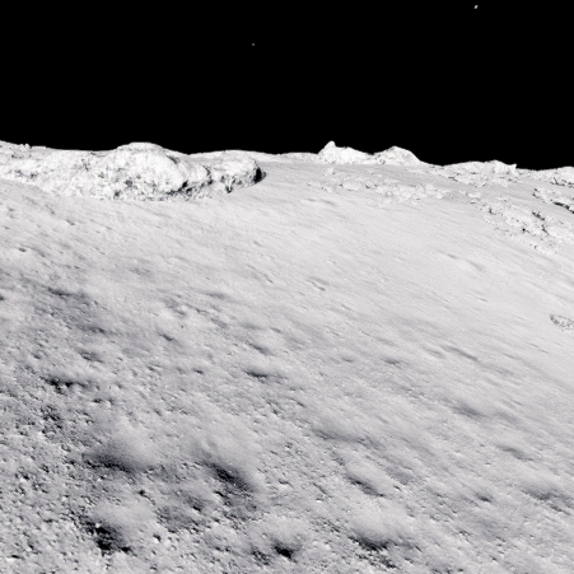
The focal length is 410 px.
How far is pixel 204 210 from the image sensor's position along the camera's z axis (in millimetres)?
21177

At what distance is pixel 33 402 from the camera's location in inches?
262

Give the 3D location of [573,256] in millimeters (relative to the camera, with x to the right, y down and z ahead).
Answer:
(15365, -1747, 23246)

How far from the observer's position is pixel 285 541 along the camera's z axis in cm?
576

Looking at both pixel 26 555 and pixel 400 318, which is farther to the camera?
pixel 400 318

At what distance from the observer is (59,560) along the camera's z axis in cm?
457

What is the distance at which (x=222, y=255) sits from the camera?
16.3 metres

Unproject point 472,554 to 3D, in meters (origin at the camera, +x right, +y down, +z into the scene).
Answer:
(2.72, 3.94, 6.53)

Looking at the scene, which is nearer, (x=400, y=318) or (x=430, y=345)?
(x=430, y=345)

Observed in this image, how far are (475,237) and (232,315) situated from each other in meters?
16.9

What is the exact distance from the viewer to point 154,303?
449 inches

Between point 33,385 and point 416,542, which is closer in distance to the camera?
point 416,542

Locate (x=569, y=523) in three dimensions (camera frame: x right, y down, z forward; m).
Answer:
(4.91, 4.11, 7.82)

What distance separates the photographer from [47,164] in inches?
825

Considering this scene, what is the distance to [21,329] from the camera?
8548 mm

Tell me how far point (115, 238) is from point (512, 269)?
60.0 feet

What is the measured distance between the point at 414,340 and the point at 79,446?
32.7 feet

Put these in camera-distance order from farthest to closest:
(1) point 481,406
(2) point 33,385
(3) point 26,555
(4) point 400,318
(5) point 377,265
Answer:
(5) point 377,265 → (4) point 400,318 → (1) point 481,406 → (2) point 33,385 → (3) point 26,555

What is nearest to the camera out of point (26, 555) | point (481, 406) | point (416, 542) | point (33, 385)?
point (26, 555)

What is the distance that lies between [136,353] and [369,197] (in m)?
21.1

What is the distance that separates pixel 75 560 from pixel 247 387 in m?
4.62

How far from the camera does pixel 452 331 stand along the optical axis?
1429 centimetres

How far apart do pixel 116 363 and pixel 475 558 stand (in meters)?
7.00
